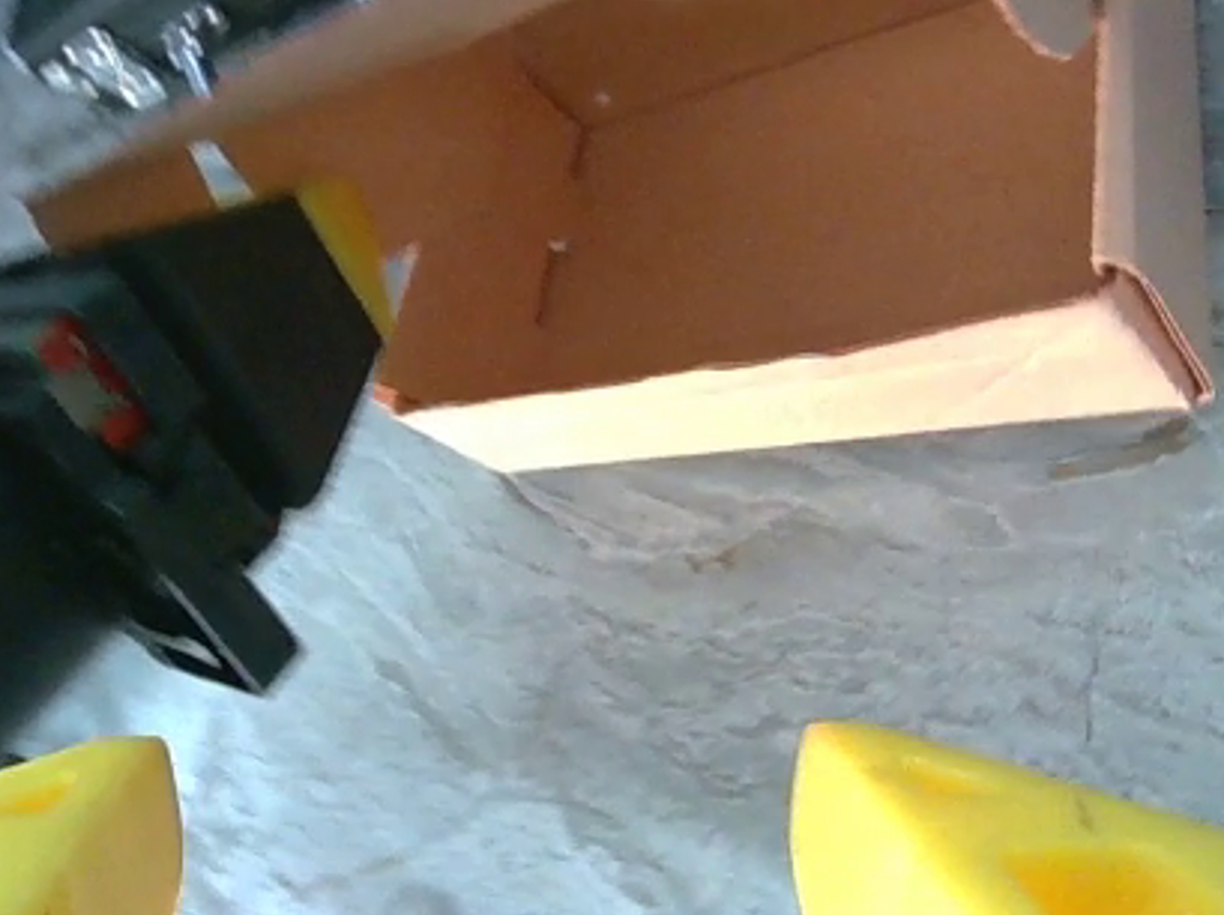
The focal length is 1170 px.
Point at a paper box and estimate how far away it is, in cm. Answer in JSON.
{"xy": [800, 139], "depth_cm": 25.9}
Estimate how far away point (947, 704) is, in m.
0.201
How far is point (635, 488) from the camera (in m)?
0.265
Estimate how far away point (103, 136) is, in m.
0.562
